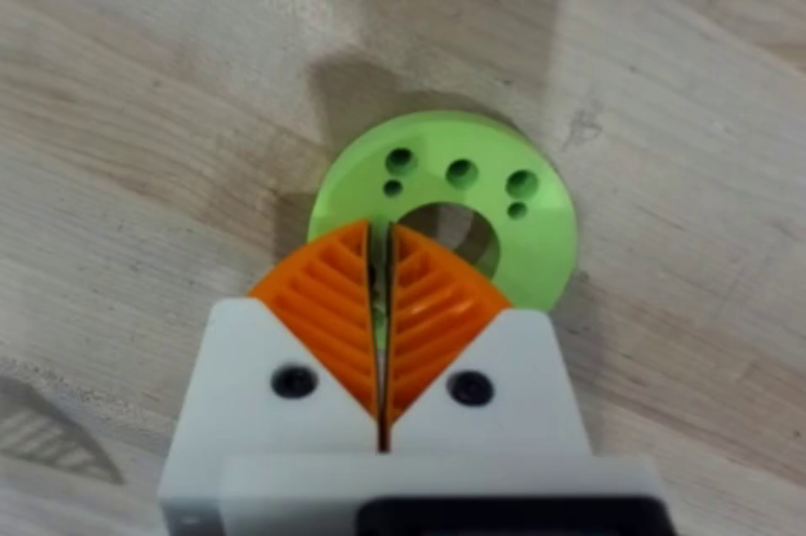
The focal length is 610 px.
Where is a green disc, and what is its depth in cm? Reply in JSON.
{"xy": [496, 210], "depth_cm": 21.4}
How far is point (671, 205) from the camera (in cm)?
22.5
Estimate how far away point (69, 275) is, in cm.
23.3
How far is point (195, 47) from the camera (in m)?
0.20
